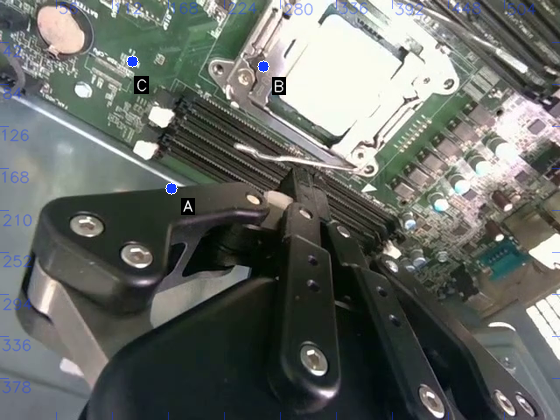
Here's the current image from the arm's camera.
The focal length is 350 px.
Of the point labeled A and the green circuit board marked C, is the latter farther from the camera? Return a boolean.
true
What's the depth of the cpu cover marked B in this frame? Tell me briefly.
Approximately 156mm.
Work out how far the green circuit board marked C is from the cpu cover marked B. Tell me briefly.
About 63mm apart.
